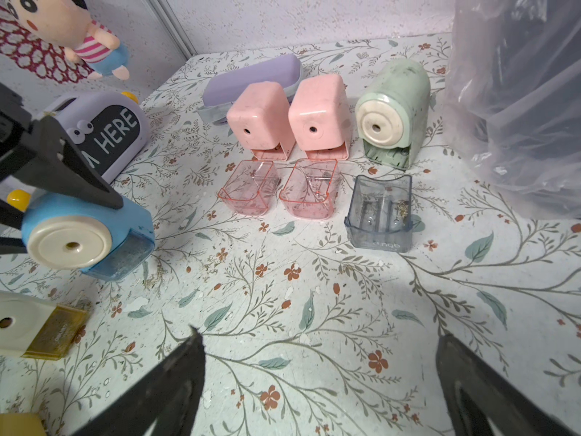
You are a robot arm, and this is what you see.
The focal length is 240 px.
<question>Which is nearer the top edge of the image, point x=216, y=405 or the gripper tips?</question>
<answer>the gripper tips</answer>
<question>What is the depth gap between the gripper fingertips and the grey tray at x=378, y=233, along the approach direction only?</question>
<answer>approx. 11.8 centimeters</answer>
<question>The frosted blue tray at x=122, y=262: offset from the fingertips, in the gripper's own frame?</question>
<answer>19.2 centimeters left, 5.4 centimeters down and 12.4 centimeters forward</answer>
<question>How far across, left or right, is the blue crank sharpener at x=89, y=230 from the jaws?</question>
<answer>18.9 centimeters left</answer>
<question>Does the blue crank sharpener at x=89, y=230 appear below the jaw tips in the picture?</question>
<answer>no</answer>
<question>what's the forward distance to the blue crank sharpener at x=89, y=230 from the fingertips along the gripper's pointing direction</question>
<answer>approx. 10.5 centimeters</answer>
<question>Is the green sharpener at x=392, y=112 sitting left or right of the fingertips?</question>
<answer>right</answer>
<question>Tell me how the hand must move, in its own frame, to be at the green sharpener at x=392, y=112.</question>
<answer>5.9 centimeters right, 6.6 centimeters up and 16.5 centimeters forward</answer>
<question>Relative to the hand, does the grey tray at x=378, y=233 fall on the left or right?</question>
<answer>right</answer>
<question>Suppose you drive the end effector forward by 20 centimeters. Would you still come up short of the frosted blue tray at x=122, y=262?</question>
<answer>no</answer>
